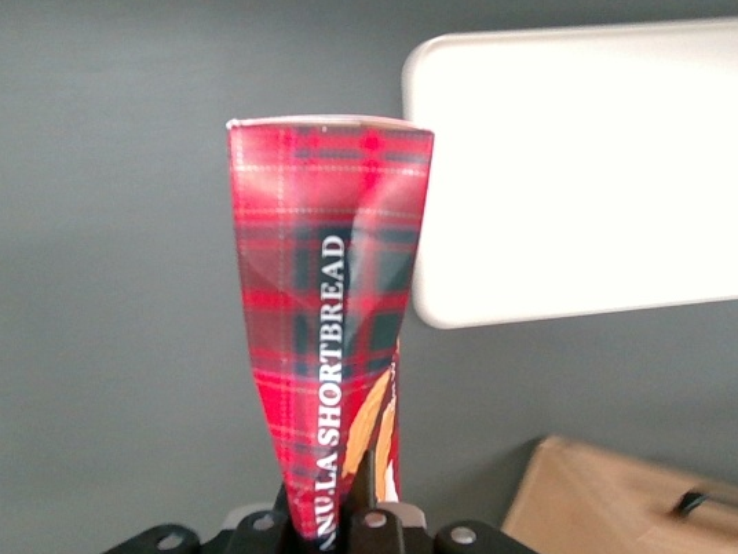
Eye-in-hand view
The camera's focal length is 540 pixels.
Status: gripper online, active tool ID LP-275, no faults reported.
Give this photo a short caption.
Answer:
Tartan snack packet held in a gripper
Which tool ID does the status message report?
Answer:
LP-275
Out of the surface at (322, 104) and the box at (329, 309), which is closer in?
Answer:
The box at (329, 309)
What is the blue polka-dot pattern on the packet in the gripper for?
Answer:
The packet isn't blue with polka dots; it has a mostly red tartan pattern.
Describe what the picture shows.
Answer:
A red plaid packet stands upright in a black gripper against a grey background, with a white rounded panel at upper right and part of a light wooden object with a dark handle at lower right.
